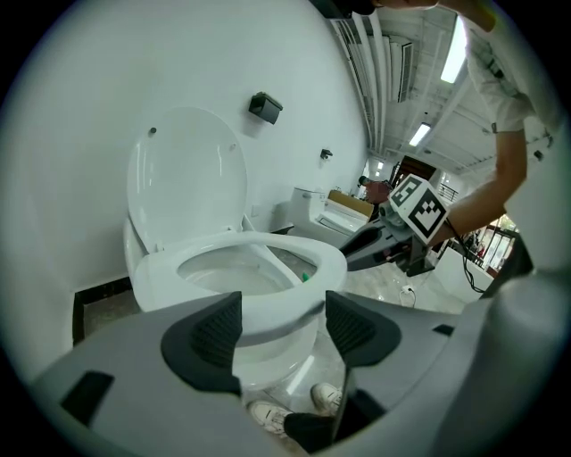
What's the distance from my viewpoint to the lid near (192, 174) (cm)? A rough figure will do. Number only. 33
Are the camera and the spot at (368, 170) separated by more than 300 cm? Yes
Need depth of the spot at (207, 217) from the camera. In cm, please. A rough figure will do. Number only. 40
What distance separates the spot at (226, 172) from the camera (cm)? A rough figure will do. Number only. 41
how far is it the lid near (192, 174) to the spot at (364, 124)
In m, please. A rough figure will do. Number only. 3.97
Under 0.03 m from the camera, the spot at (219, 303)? No
